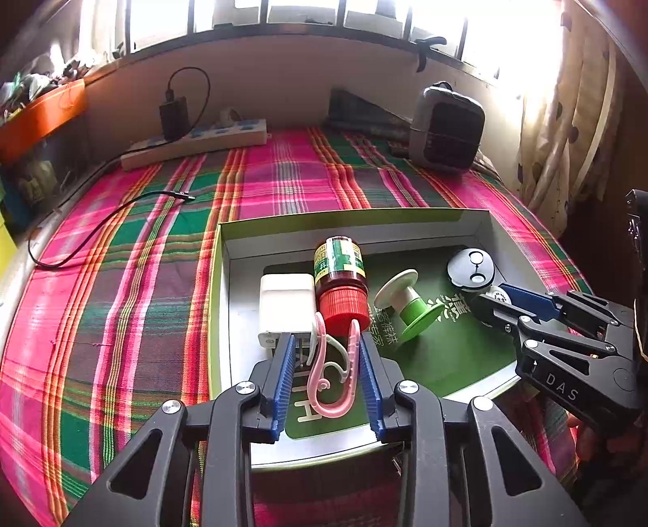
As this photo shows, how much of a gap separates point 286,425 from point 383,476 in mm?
59

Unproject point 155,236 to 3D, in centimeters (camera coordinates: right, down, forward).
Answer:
(-15.6, -3.6, 19.2)

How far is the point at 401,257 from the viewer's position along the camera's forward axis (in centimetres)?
19.7

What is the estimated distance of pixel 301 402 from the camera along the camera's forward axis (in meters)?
0.119

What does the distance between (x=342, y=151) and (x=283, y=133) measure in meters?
0.124

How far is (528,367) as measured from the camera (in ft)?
0.275

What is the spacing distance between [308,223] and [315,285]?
0.165 ft

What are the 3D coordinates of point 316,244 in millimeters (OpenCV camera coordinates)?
(-5, -23, 187)

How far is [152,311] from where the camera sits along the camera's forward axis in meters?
0.145

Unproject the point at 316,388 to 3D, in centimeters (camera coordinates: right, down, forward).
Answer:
(-0.4, 6.0, 12.2)

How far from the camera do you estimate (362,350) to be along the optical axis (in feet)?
0.331

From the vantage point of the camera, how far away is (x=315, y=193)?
25.2cm

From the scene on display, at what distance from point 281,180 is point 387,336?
0.670 feet

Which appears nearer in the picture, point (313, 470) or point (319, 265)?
point (313, 470)

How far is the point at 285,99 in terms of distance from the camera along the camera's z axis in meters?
0.383

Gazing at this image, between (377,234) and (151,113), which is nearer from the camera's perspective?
(377,234)

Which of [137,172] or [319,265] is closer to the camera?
[319,265]

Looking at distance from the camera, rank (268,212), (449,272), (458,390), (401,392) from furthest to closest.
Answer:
(268,212)
(449,272)
(458,390)
(401,392)

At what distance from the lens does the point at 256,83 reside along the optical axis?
0.345 meters

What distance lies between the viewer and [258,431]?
0.206 feet

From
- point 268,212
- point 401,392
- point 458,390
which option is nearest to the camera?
point 401,392

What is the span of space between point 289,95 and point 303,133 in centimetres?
9.1

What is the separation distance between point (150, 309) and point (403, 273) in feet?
0.561
